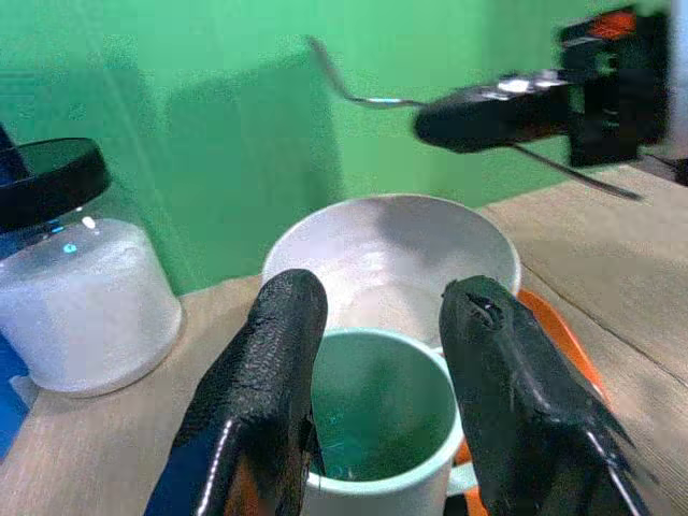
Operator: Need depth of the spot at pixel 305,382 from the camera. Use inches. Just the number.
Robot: 2.9
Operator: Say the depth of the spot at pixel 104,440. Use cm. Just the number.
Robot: 28.5
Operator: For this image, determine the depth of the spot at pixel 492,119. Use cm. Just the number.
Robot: 19.7
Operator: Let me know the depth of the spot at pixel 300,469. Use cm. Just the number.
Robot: 7.3
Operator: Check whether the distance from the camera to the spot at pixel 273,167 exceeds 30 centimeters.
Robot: yes
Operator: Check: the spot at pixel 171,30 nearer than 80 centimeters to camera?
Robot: yes
